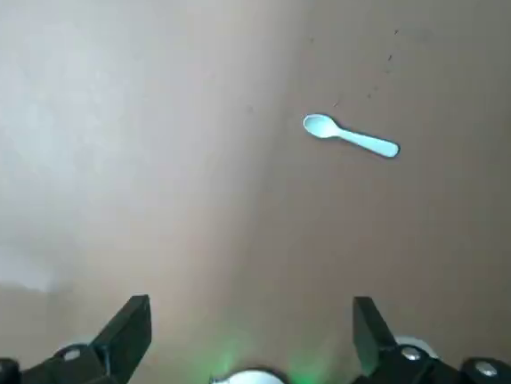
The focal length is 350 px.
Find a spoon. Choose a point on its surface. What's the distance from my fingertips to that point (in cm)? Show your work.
Where the fingertips would meet: at (254, 300), depth: about 15.6 cm
Spoon: at (351, 136), depth: about 53.8 cm
Ahead = object depth - fingertip depth = 53.8 - 15.6 = 38.2 cm
Right of the fingertips: about 13.0 cm
Down from the fingertips: about -12.2 cm
Total distance = sqrt(ahead^2 + right^2 + down^2) = sqrt(38.2^2 + 13.0^2 + (-12.2)^2) = 42.2 cm
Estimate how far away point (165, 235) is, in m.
0.60
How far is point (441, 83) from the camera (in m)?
0.51
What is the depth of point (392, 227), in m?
0.59
